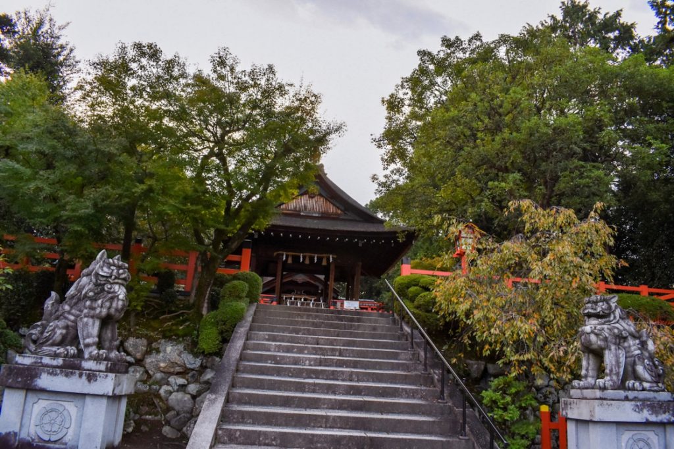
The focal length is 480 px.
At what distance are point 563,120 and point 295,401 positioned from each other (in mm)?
8370

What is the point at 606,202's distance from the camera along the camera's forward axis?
10.8m

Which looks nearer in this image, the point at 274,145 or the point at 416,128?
the point at 274,145

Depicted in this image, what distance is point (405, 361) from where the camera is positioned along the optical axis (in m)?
8.62

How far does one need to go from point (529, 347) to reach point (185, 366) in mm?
5872

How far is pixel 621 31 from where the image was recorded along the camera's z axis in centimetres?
1967

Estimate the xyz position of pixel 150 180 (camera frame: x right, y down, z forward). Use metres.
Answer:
(-3.48, -0.83, 8.92)

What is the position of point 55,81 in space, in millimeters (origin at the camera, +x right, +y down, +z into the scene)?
(-10047, -5088, 17078)

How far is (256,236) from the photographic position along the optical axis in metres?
15.6

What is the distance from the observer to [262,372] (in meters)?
7.77

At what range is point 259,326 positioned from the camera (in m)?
9.56

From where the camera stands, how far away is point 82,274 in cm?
511

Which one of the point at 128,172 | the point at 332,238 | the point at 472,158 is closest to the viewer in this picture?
the point at 128,172

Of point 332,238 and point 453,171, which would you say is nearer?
point 453,171

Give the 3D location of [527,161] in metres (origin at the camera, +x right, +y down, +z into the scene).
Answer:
(4.71, -1.55, 11.83)

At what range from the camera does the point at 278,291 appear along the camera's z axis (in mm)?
16188

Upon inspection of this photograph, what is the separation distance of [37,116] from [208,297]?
4.77m

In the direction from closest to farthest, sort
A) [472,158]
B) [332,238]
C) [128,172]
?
1. [128,172]
2. [472,158]
3. [332,238]

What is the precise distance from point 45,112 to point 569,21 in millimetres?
20508

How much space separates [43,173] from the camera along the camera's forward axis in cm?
866

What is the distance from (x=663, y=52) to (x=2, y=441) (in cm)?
2018

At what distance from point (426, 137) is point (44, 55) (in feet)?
45.3

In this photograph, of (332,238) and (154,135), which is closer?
(154,135)
